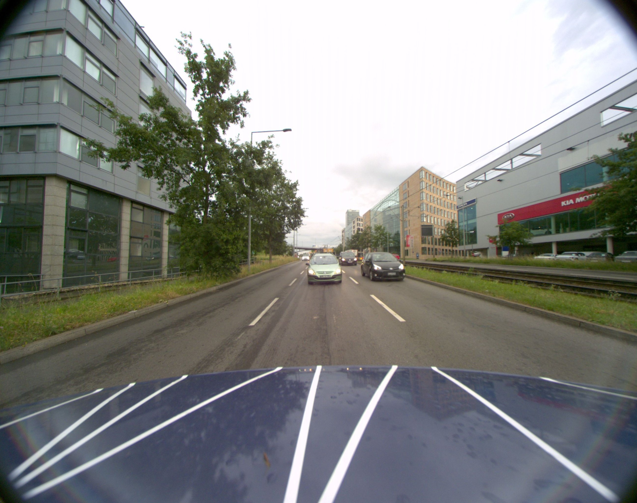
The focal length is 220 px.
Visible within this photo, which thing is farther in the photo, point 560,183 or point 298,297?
point 560,183

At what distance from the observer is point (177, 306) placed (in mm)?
7401

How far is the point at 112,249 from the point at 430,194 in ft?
253

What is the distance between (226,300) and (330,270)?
4824mm

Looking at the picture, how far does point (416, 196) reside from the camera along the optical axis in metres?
73.3

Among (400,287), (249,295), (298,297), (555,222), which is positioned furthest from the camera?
(555,222)

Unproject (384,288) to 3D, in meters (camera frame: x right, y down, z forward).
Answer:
(2.90, 1.54, 9.95)

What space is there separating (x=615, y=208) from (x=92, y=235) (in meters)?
40.3

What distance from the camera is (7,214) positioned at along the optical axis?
50.4ft

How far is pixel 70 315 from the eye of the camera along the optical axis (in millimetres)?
5811

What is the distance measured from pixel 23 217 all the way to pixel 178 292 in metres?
17.1

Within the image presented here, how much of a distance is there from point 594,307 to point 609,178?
23.3m

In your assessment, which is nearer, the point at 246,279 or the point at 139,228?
the point at 246,279

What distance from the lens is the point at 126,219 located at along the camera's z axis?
20404 mm

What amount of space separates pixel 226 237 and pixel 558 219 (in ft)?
187

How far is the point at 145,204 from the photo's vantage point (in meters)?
22.1

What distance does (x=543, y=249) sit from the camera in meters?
45.3

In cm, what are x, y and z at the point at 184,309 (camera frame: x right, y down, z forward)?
(-430, 176, 711)

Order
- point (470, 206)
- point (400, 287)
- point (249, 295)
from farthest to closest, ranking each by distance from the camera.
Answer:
point (470, 206), point (400, 287), point (249, 295)

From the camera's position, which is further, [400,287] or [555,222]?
[555,222]

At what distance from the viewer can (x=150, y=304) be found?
684 centimetres

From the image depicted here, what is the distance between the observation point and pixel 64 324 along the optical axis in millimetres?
4826

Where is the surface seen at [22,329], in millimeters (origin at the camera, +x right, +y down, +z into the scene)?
(-5484, 1395, 4133)
